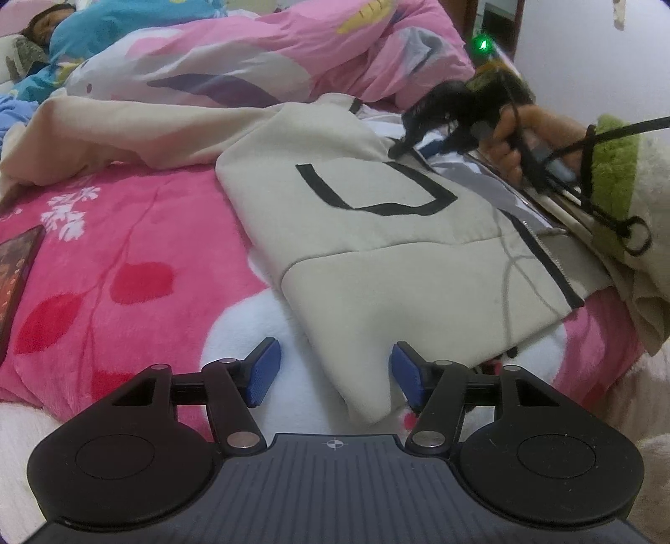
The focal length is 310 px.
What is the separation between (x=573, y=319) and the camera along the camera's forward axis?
7.09 inches

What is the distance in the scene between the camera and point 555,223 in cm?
28.6

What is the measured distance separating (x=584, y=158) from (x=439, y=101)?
142 mm

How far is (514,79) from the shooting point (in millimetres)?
203

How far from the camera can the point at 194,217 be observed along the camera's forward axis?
22.0 centimetres

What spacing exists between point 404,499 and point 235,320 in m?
0.13

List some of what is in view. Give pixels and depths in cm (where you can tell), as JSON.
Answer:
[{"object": "pink floral blanket", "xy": [125, 251], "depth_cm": 17.8}, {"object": "person", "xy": [96, 29]}, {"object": "heaped pink quilt", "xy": [271, 54], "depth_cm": 39.1}, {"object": "cream jacket", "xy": [377, 259]}]

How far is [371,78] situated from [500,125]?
458 millimetres

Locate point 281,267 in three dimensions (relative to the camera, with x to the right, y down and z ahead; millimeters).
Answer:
(-29, -2, 166)

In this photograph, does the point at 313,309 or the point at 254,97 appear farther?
the point at 254,97

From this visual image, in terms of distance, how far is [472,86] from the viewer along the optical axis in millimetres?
226

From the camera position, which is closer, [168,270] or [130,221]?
[168,270]

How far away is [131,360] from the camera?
12.2 cm

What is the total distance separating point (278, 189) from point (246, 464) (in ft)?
0.68

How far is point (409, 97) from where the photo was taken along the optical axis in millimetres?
602

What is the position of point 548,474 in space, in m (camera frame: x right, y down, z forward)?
(0.042, 0.040, 0.040)

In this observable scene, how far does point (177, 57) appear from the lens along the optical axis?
1.192 ft

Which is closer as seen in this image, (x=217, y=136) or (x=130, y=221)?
(x=130, y=221)
